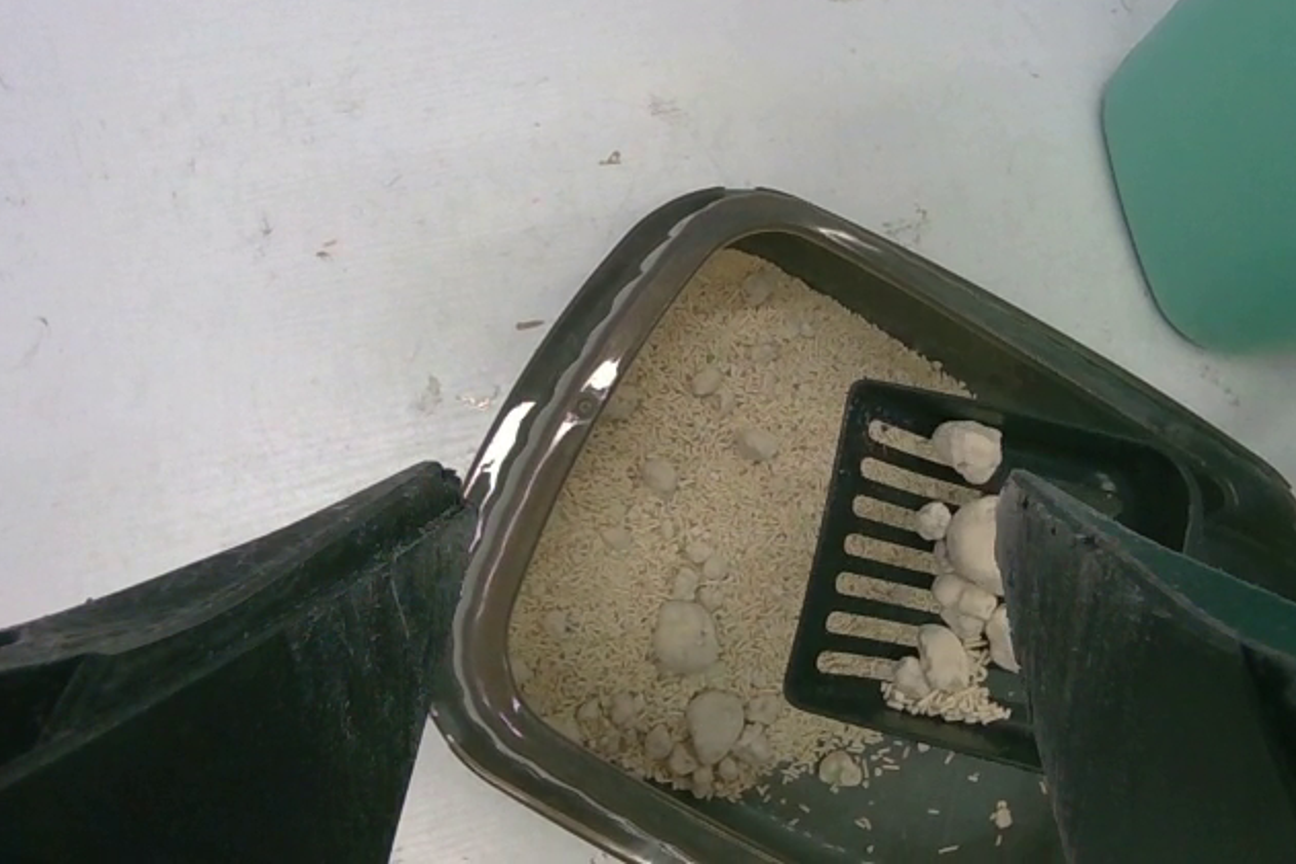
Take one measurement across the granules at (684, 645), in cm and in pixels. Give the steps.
Actual size ~ 3.0 cm
Edges: (684, 602), (684, 674)
Size in the image = 674 - 602 = 72 px
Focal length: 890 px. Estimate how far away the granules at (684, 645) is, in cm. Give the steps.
Distance from the camera = focal length * actual size / size in the image = 890 * 3.0 / 72 = 37.1 cm
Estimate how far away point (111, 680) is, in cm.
7.0
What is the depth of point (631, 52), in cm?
44.8
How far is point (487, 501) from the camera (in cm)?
28.9
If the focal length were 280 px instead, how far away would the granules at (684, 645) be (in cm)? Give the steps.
Distance from the camera = focal length * actual size / size in the image = 280 * 3.0 / 72 = 11.7 cm
